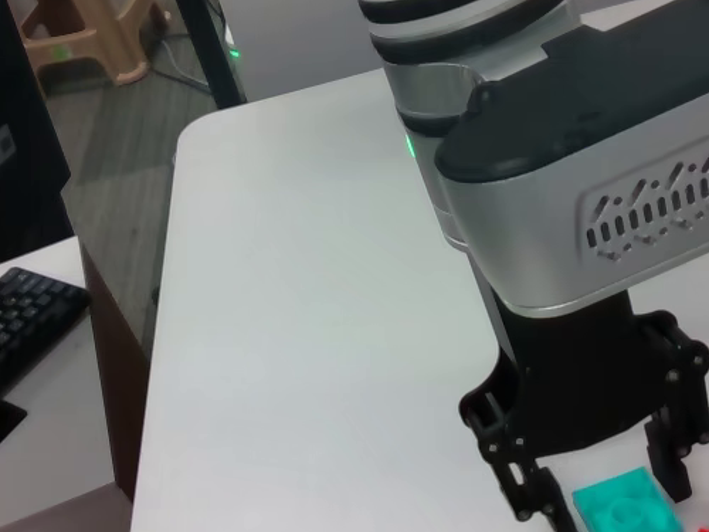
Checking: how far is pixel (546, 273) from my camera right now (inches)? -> about 8.6 inches
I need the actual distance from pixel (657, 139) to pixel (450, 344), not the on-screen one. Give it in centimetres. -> about 24.9 centimetres
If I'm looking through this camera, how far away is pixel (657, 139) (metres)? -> about 0.203 metres
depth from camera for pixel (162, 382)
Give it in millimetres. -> about 466 millimetres
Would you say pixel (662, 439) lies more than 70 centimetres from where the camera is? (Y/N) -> N
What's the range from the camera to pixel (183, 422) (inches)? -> about 17.4 inches
